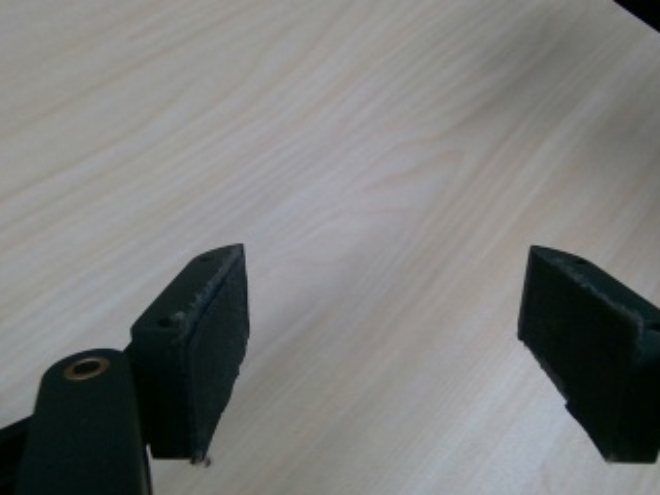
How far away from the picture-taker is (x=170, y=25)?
0.911ft

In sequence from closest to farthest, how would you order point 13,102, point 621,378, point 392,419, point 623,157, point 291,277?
point 621,378, point 392,419, point 291,277, point 13,102, point 623,157

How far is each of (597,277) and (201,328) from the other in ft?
0.233

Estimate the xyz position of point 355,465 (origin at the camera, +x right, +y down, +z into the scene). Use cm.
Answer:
(1.1, 9.3, 18.9)

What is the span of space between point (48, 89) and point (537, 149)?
0.931ft

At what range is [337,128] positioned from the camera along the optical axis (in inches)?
10.23

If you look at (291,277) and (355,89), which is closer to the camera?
(291,277)

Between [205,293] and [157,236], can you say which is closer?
[205,293]

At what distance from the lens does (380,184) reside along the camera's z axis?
0.248m

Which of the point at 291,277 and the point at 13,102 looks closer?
the point at 291,277

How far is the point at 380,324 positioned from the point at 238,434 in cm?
8.0

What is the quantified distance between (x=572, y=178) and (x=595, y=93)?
78 mm

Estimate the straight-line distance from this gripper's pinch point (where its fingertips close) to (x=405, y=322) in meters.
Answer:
0.111

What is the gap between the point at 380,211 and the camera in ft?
0.791

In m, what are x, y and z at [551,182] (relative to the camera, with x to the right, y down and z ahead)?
(0.133, -0.039, 0.262)

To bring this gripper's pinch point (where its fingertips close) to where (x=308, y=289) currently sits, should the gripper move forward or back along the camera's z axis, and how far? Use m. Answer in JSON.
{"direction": "forward", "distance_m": 0.106}

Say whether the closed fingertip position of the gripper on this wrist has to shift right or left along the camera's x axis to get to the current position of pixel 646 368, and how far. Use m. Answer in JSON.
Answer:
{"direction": "right", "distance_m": 0.035}

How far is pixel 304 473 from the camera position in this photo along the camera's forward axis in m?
0.186

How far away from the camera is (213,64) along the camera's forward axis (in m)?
0.269

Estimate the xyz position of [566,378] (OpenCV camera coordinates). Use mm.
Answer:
(45, 25, 83)

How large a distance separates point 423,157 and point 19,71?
0.756 feet

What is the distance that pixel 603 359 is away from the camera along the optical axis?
0.073m

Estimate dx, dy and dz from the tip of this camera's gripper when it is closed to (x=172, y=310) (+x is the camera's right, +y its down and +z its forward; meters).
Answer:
(-0.040, 0.003, -0.039)

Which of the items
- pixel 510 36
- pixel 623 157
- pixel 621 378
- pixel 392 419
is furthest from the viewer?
pixel 510 36

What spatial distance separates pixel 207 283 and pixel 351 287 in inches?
5.63

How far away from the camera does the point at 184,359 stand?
0.228 feet

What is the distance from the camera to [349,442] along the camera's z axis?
0.632 ft
